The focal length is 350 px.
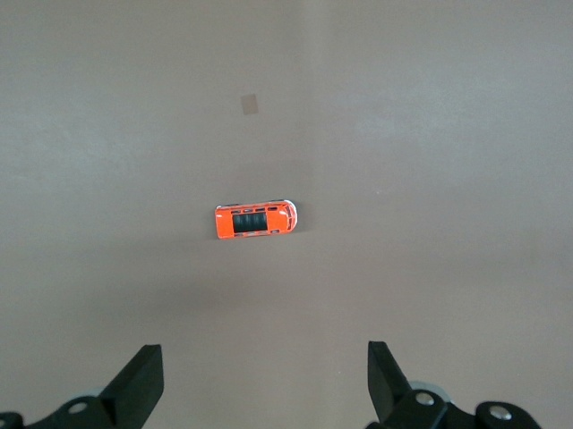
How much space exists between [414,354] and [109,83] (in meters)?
0.666

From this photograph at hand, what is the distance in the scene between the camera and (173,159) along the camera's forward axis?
0.549 meters

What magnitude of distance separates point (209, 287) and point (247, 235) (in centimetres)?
13.0

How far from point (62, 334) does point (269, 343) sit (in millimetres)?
361

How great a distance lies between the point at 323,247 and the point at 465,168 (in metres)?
0.256

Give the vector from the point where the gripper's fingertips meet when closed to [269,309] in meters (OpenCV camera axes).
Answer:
(-0.022, 0.092, 0.421)

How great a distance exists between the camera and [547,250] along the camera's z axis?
563mm

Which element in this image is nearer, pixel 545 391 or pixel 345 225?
pixel 345 225

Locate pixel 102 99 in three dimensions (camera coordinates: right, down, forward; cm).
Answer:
(-29.1, -18.5, 53.6)

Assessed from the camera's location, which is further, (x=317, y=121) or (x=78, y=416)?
(x=317, y=121)

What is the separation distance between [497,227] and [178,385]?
605 millimetres

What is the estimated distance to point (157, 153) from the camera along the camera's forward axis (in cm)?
54.8

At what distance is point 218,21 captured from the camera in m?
0.516

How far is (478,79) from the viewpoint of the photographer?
20.61 inches

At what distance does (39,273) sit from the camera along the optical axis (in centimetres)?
58.0

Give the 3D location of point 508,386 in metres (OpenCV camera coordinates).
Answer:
(0.383, 0.295, 0.601)

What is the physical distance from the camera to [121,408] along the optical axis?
115 millimetres

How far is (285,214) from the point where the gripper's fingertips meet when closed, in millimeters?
358

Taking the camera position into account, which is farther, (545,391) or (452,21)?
(545,391)

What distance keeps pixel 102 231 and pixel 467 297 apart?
617 mm

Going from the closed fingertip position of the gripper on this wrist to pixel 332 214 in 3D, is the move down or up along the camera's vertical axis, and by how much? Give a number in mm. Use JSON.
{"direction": "up", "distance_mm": 68}

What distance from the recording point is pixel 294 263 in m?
0.573

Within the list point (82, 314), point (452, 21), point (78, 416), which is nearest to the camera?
point (78, 416)

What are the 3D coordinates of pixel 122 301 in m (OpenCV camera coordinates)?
(-0.284, 0.142, 0.587)

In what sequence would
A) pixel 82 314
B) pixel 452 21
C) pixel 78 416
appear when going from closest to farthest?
pixel 78 416 < pixel 452 21 < pixel 82 314

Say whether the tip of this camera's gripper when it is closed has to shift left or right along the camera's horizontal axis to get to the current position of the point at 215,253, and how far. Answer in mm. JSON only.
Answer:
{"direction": "left", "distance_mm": 111}

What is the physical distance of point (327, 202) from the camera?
21.90 inches
